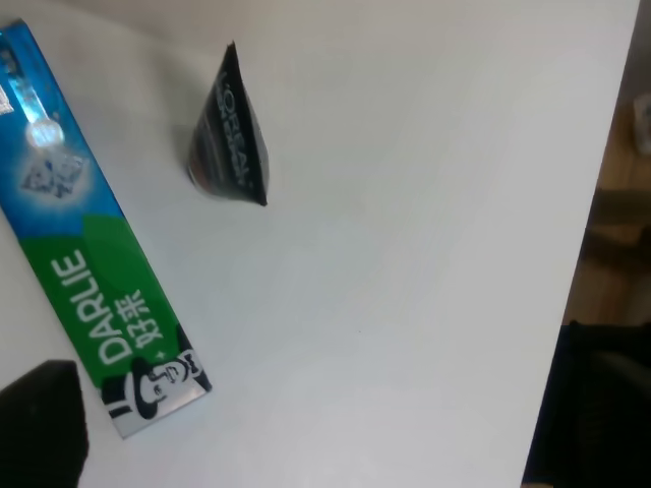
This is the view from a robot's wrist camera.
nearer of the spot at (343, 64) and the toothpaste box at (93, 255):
the toothpaste box at (93, 255)
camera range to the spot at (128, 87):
0.39 metres
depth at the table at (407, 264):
0.44 metres
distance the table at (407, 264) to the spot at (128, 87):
0.22 metres
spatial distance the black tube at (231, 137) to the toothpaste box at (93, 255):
0.11 metres
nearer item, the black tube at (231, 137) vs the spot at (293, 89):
the black tube at (231, 137)
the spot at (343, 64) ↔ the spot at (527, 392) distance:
0.27 metres
